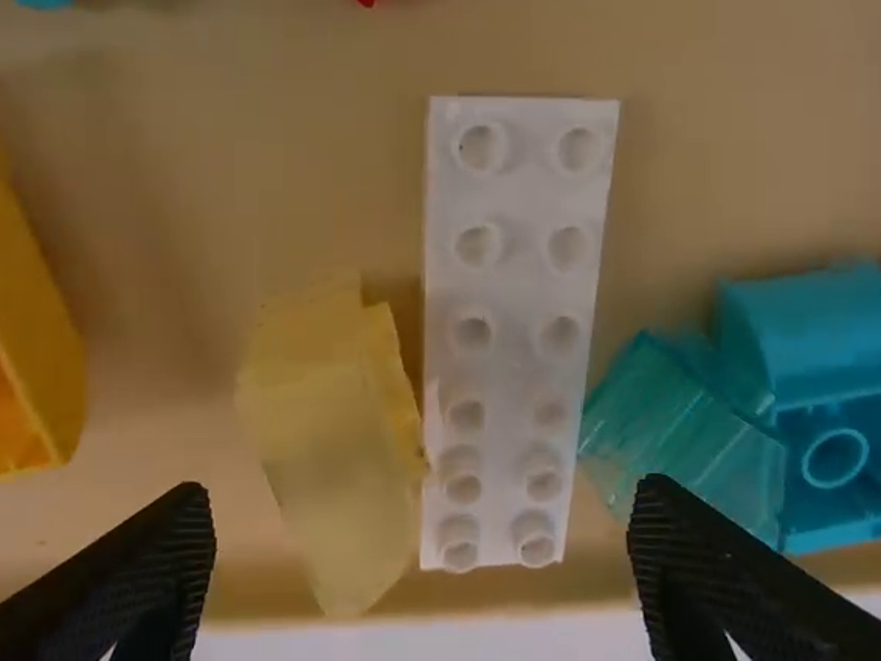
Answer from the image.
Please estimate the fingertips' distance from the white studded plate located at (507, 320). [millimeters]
Around 39 mm

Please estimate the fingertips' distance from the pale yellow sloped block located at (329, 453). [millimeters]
Around 20 mm

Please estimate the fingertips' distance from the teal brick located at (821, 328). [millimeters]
Around 81 mm

